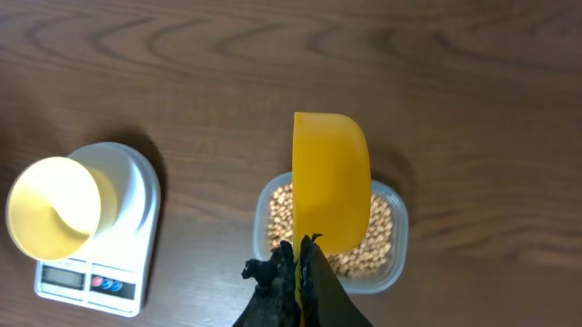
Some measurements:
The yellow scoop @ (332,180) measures 1.2 inches across.
